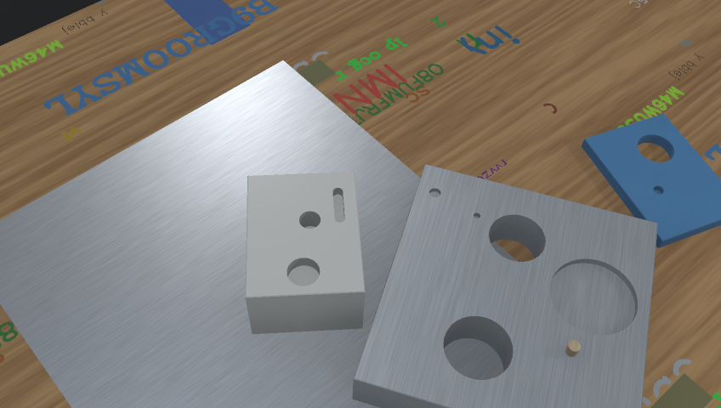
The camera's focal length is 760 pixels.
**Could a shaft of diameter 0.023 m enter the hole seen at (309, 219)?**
No

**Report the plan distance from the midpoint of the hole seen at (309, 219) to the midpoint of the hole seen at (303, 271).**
0.036 m

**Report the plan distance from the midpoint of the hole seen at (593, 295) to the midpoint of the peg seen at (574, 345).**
0.040 m

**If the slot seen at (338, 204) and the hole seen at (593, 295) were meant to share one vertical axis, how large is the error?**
0.158 m

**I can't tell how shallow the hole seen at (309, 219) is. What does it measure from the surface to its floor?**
0.016 m

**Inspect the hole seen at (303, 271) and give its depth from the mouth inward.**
0.008 m

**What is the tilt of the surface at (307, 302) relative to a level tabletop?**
90 degrees

